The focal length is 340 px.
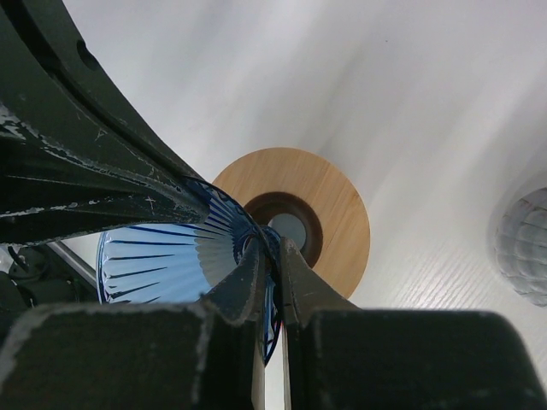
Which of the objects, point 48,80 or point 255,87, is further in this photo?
point 255,87

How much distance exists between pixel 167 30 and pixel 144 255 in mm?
338

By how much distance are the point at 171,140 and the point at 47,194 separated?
0.302 metres

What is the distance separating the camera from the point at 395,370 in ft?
0.099

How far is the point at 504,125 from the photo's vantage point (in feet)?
1.003

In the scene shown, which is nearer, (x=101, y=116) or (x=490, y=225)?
(x=101, y=116)

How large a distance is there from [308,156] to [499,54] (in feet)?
0.769

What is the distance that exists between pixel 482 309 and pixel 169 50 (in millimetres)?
442

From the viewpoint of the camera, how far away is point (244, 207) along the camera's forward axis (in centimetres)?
22.8

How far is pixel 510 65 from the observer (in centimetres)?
30.4

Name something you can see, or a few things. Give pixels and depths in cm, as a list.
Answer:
- cone (162, 265): 18.0 cm

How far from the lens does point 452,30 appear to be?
0.318 meters

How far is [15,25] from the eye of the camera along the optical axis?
82 millimetres

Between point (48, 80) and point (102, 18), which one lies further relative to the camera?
point (102, 18)

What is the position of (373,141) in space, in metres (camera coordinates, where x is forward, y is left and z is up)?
(0.338, -0.097, 0.067)

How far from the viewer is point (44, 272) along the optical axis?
43.7cm

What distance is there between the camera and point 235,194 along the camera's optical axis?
22.9 cm

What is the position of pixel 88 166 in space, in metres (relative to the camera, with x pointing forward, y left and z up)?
(0.100, 0.057, 0.012)
